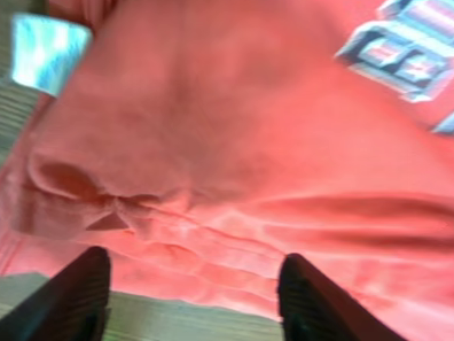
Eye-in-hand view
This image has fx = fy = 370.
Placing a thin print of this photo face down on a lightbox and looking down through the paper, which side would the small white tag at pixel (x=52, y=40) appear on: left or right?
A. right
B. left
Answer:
A.
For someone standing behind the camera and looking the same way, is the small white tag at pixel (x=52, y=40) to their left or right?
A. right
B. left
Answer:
B.
